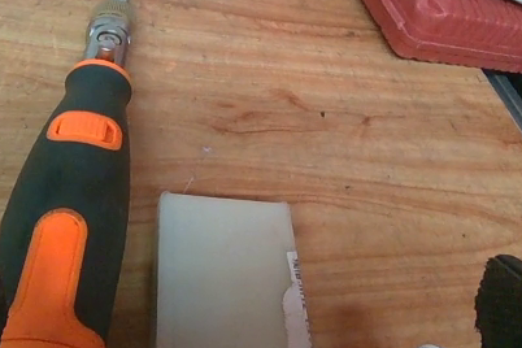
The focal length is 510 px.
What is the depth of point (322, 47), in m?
0.289
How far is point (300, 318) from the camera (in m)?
0.156
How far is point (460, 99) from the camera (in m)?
0.292
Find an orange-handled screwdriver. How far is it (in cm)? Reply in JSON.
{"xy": [60, 243], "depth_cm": 13.3}
